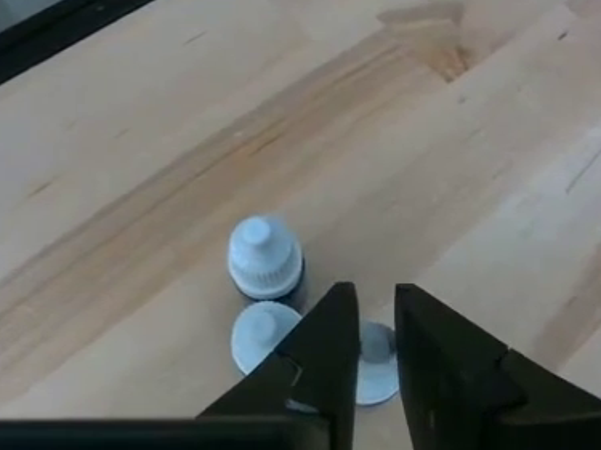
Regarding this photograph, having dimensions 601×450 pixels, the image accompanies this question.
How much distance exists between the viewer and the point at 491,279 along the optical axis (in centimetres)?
15.4

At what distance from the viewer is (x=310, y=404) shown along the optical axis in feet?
0.201

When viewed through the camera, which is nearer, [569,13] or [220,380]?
[220,380]

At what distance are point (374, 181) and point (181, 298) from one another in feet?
0.227

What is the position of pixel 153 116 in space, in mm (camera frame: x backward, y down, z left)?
(-179, -37, 49)

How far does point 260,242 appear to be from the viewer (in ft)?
0.370

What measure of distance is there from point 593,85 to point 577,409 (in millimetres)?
159

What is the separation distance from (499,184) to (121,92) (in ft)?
0.429

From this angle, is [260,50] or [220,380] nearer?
[220,380]

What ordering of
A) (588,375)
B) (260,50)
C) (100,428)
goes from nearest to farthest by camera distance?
(100,428)
(588,375)
(260,50)

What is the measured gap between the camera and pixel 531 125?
17.4 cm

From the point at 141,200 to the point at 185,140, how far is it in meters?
0.025

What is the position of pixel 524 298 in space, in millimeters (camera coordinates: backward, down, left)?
(-151, 22, -67)

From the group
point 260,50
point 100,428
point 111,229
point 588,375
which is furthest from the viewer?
point 260,50

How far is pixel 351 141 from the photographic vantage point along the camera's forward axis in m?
0.173

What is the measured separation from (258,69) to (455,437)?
147mm

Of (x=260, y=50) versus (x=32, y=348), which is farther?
(x=260, y=50)

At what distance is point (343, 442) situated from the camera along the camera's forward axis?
0.071m

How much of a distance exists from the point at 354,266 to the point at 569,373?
6.8cm

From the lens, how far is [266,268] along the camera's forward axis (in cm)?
11.6

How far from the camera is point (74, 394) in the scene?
14.5 centimetres

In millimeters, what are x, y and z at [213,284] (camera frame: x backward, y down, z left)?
(-155, 17, 25)

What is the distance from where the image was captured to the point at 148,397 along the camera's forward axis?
0.144 metres
